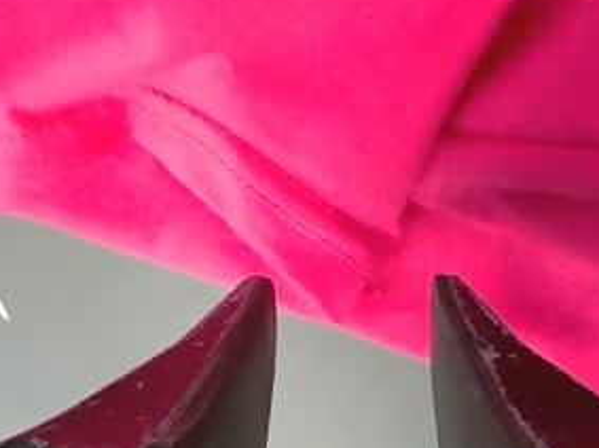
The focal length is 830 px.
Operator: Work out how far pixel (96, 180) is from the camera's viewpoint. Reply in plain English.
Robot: Pixel (96, 180) sits about 19.7 centimeters away.
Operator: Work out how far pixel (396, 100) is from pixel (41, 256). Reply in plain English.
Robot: Around 14.5 centimeters, point to point.
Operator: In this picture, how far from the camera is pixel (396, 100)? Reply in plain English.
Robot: Approximately 13.4 centimeters.
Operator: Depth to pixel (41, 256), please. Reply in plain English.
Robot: Maybe 24.4 centimeters.
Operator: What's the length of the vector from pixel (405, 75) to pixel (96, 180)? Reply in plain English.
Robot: I'd say 9.3 centimeters.
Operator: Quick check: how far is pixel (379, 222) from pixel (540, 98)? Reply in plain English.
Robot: Around 4.4 centimeters, point to point.
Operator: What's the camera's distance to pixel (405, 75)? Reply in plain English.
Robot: Somewhere near 13.1 centimeters.
